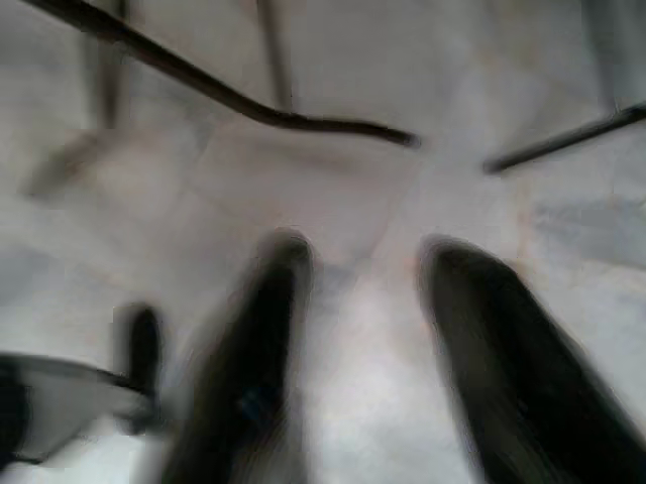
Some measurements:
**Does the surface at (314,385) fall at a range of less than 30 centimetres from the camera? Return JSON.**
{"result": false}

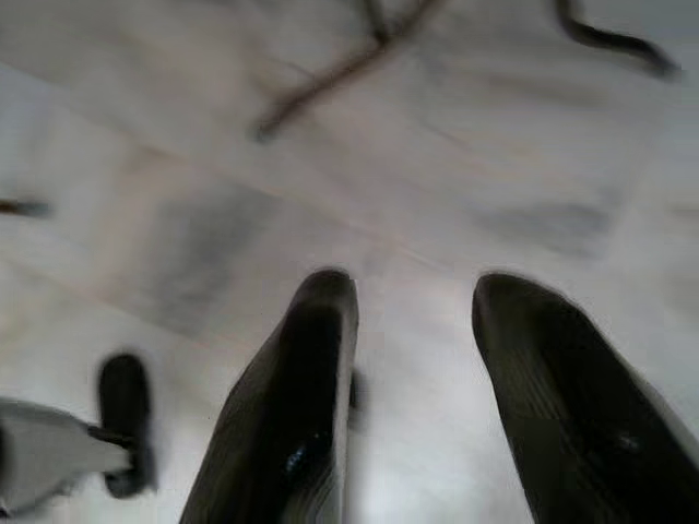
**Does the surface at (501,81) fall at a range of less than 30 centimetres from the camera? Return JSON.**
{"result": false}

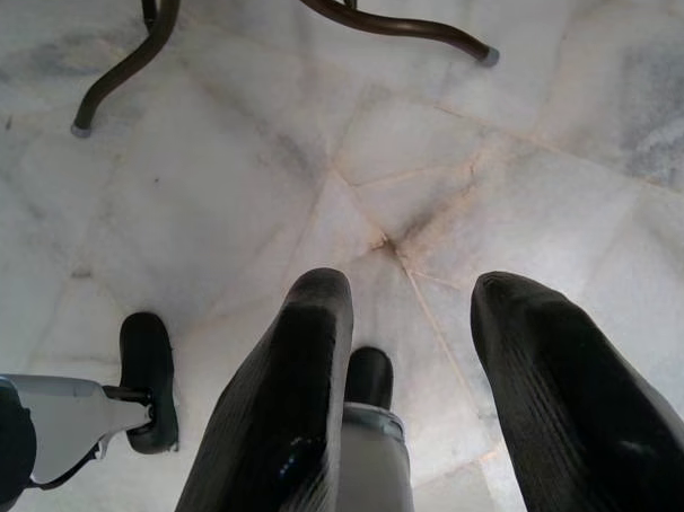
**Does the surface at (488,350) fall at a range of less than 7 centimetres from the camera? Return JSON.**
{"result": false}

